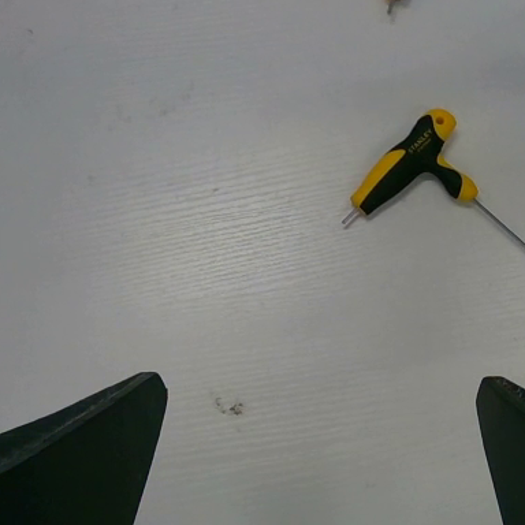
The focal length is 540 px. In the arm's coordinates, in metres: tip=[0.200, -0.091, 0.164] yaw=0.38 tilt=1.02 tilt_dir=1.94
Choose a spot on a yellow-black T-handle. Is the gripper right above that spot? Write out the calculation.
Yellow-black T-handle: pixel (412, 160)
Spot straight below the gripper: (327, 392)
Gap right in the image: about 0.048 m
Gap up in the image: about 0.131 m
Image right, in the arm's axes = (cos(yaw), sin(yaw)) = (cos(0.38), sin(0.38)) = (0.929, 0.371)
Image up, in the arm's axes = (-sin(yaw), cos(yaw)) = (-0.371, 0.929)
Move = gap right * image right + gap up * image up = 0.048 * (0.929, 0.371) + 0.131 * (-0.371, 0.929) = (-0.004, 0.140) m
Target = tip + move = (0.200, -0.091) + (-0.004, 0.140) = (0.196, 0.049) m
Distance to move = sqrt((-0.004)^2 + 0.140^2) = 0.140 m
Lined up (within 0.02 m)? 0.140 >= 0.02, so no
